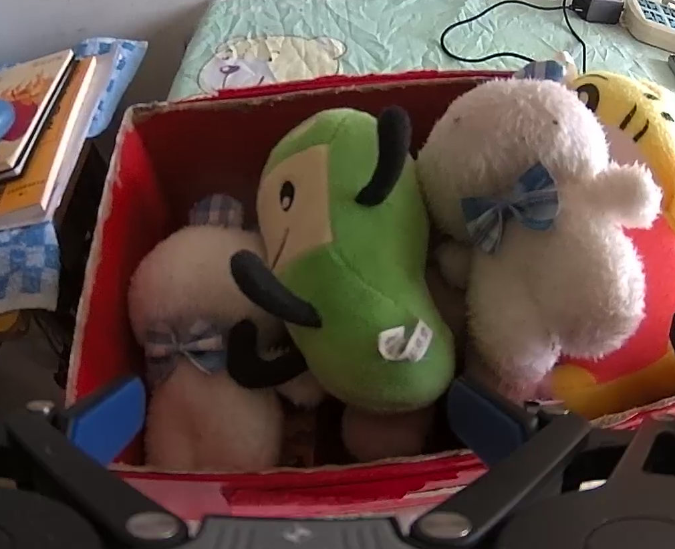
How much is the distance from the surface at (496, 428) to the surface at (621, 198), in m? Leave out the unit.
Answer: 0.096
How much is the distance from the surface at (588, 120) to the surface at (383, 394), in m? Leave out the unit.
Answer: 0.128
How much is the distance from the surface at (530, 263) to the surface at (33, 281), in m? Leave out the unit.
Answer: 0.368
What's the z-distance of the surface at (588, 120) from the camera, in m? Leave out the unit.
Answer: 0.167
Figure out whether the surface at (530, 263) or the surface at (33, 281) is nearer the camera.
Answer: surface at (530, 263)
